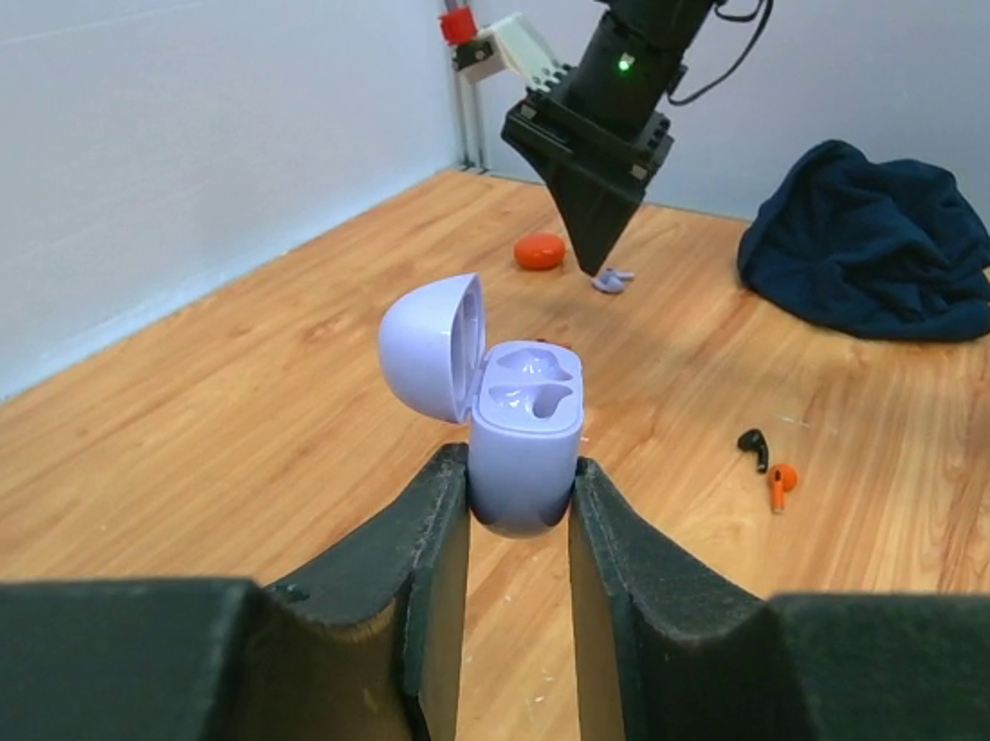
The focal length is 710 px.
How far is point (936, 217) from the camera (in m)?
0.557
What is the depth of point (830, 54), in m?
0.684
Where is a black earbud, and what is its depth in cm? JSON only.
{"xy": [751, 440], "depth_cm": 44.2}
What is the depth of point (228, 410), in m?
0.521
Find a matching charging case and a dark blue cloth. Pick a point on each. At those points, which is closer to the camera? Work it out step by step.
Matching charging case: at (518, 392), depth ≈ 13.0 cm
Dark blue cloth: at (875, 251), depth ≈ 52.4 cm
Comparison: 13.0 < 52.4
Answer: matching charging case
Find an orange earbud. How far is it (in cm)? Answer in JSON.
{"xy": [783, 476], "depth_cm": 41.1}
